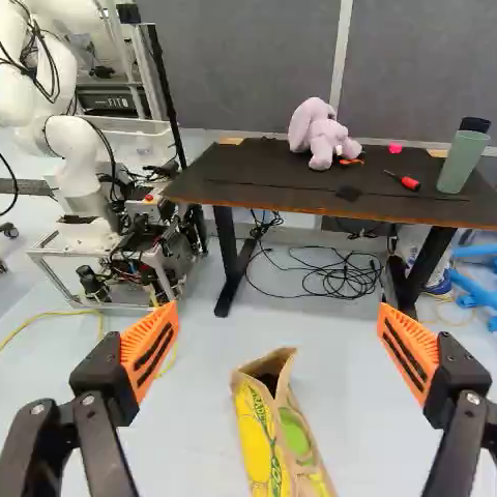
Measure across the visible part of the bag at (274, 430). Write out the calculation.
Actual size ~ 20.6 cm
Opposite edges: (240, 441), (306, 422)
Size in the image = sqrt((306 - 240)**2 + (441 - 422)**2) = 69 px
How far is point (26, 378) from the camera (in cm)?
96.0
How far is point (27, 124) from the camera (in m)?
0.627
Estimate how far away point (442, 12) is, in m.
0.844
